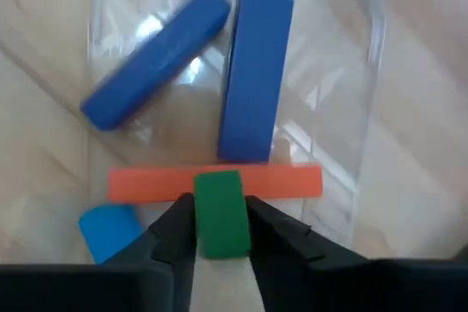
**Question:** Who's farther from the camera here, the small green block or the orange bar?
**Answer:** the orange bar

